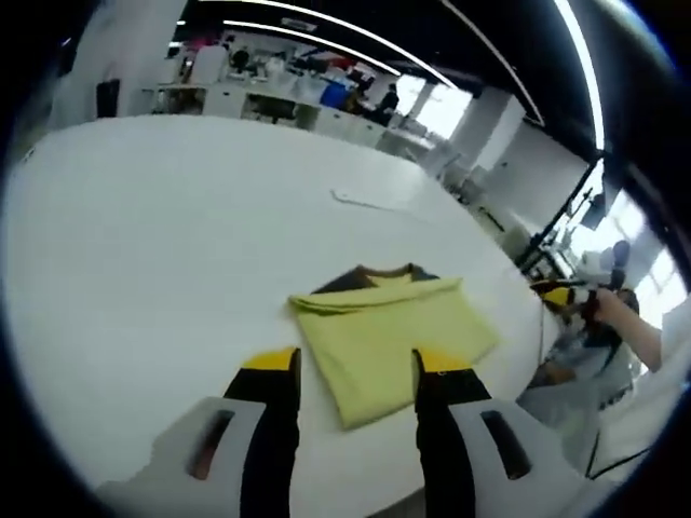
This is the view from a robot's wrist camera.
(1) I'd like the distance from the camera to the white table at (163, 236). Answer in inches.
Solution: In this image, the depth of the white table at (163, 236) is roughly 10.2 inches.
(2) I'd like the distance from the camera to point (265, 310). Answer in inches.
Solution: In this image, the depth of point (265, 310) is roughly 10.4 inches.
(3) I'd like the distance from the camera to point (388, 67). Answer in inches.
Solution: In this image, the depth of point (388, 67) is roughly 247.6 inches.
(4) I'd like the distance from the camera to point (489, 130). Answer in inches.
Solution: In this image, the depth of point (489, 130) is roughly 130.6 inches.
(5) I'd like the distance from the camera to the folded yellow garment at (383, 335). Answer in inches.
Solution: In this image, the depth of the folded yellow garment at (383, 335) is roughly 11.9 inches.
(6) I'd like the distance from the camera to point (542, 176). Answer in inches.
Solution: In this image, the depth of point (542, 176) is roughly 134.1 inches.
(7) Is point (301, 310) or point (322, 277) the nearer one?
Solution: In this photo, of point (301, 310) and point (322, 277), the one closer to the camera is point (301, 310).
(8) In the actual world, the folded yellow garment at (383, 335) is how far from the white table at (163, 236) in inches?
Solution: The 3D distance between the folded yellow garment at (383, 335) and the white table at (163, 236) comes to 14.3 inches.
